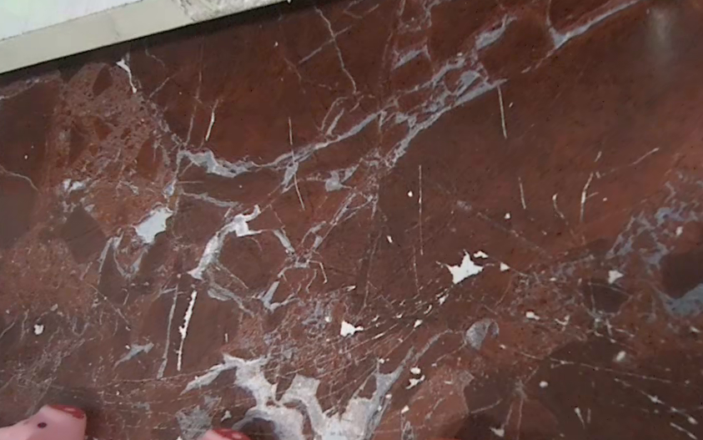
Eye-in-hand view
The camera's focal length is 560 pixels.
Query: Camera distance of the spot at <404, 175>? Measure in inches. Answer in JSON.
Result: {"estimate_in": 9.0}
Query: Of the spot at <667, 407> and the spot at <589, 205>, which lies nearer to the camera? Answer in JSON.
Result: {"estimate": "spot at <667, 407>"}
Query: Which is closer: the spot at <100, 199>, the spot at <530, 419>? Answer in JSON.
Result: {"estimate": "spot at <530, 419>"}
Query: The spot at <100, 199> to the spot at <274, 315>, how far? Measure in inches. Answer in JSON.
Result: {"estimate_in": 5.0}
Query: How distant is the spot at <589, 205> from the spot at <667, 407>? Measure in inches. Answer in JSON.
Result: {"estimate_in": 2.6}
Query: Give an estimate of the distance between the spot at <530, 419> and the spot at <404, 175>. Measure in inches. Answer in JSON.
Result: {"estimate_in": 4.0}
Query: Given the spot at <274, 315> and the spot at <552, 430>, return the one closer to the camera. Answer in JSON.
Result: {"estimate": "spot at <552, 430>"}
